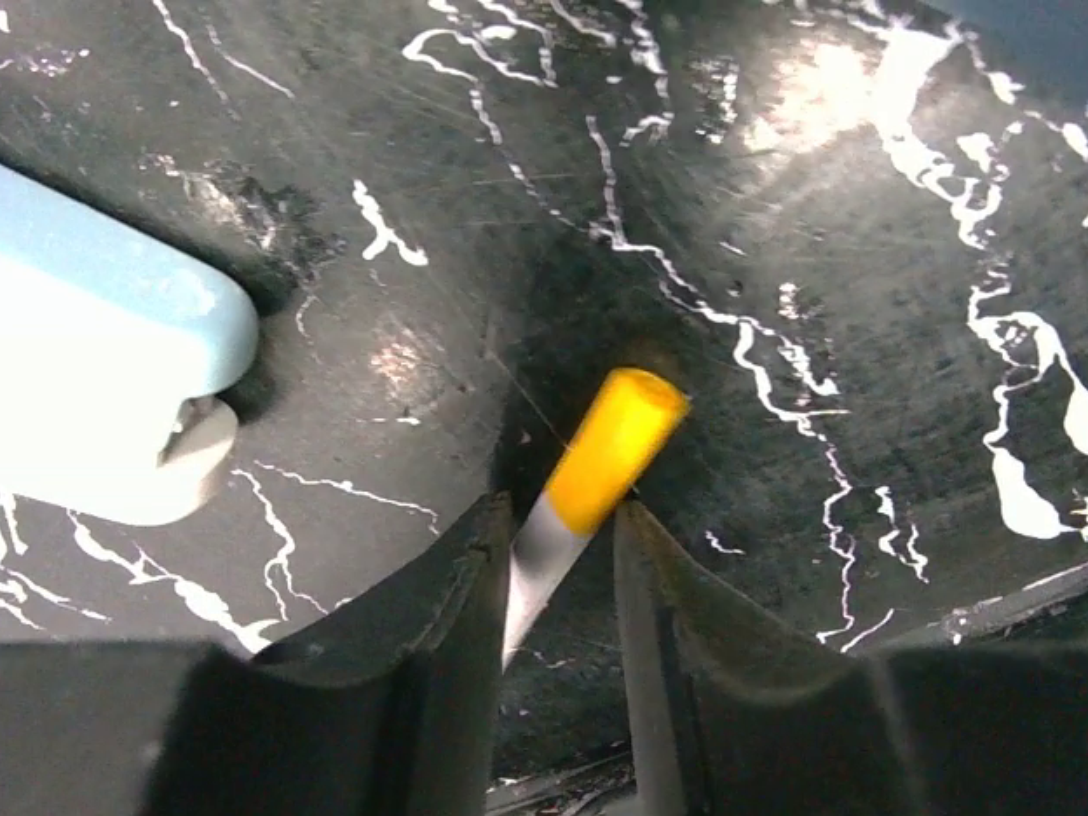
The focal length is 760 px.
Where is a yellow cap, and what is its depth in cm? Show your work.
Position in the image: (612, 447)
Edges: (580, 426), (641, 473)
Apparent size = sqrt((641 - 580)^2 + (473 - 426)^2) = 77 px
Physical size ≈ 1.4 cm
Depth = focal length * physical size / apparent size = 760 * 1.4 / 77 = 13.8 cm
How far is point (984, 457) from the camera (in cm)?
13.9
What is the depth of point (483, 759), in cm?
11.1
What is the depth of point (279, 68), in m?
0.11
